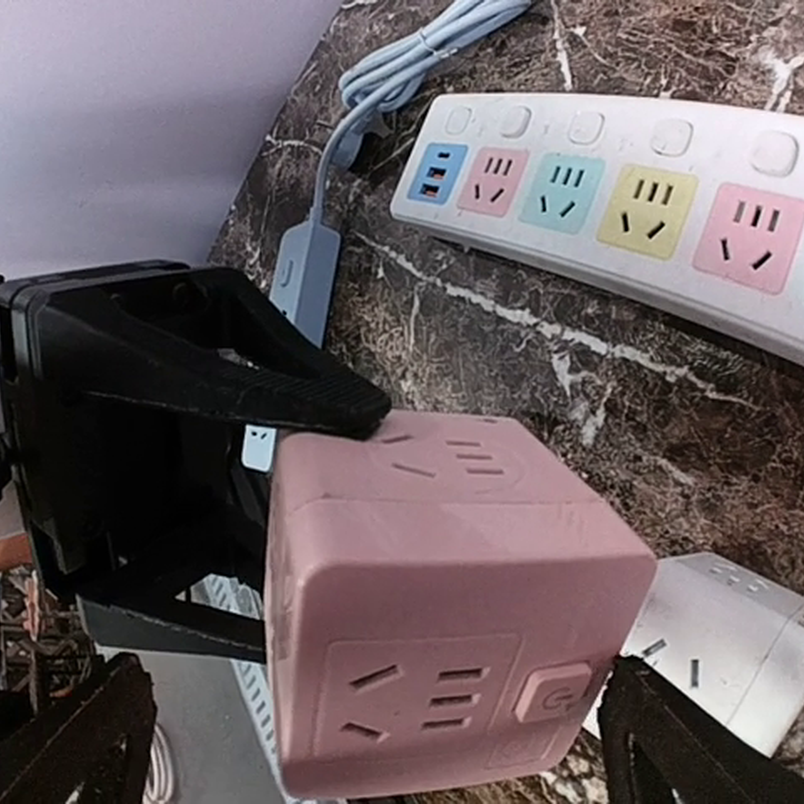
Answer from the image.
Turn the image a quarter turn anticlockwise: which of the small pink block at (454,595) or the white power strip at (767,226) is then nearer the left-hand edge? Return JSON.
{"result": "the white power strip"}

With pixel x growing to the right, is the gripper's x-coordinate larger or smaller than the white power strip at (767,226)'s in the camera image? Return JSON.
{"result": "smaller"}

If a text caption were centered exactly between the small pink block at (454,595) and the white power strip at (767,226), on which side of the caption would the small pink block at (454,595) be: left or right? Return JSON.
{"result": "left"}

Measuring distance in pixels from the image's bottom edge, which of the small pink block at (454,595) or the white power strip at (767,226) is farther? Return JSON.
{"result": "the white power strip"}

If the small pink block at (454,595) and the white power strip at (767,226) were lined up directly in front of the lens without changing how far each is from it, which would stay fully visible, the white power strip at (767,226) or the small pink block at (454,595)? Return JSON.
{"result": "the small pink block"}

